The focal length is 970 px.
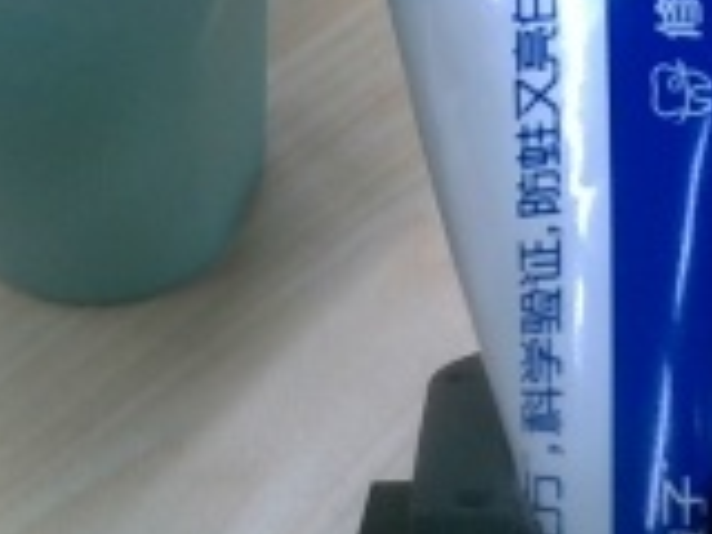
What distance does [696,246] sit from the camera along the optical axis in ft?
0.252

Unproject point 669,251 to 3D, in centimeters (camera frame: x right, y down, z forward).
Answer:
(2.6, -0.1, 7.7)

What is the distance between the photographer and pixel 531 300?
0.080 m

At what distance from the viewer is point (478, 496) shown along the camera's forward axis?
0.077 m

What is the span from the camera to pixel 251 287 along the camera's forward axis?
223 millimetres

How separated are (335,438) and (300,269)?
4.2 cm

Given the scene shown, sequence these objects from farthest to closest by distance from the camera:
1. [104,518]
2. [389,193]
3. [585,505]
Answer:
1. [389,193]
2. [104,518]
3. [585,505]

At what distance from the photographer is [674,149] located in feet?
0.251

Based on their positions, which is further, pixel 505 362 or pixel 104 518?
pixel 104 518

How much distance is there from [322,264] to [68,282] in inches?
2.13

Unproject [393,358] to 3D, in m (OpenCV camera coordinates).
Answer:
(0.009, 0.020, 0.215)

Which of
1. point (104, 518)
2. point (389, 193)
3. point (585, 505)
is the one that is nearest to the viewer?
point (585, 505)

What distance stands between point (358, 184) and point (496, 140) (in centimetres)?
15.7

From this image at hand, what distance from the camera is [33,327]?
0.218 meters

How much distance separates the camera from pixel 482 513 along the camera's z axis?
74 mm

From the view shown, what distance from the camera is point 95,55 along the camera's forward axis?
0.476ft

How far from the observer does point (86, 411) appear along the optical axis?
0.209 metres

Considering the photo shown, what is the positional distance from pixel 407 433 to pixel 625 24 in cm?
14.1

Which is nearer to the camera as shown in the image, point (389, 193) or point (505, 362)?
point (505, 362)

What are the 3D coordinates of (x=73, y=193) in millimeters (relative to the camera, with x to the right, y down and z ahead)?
(-47, -12, 173)

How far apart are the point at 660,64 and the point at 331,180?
16.4 centimetres
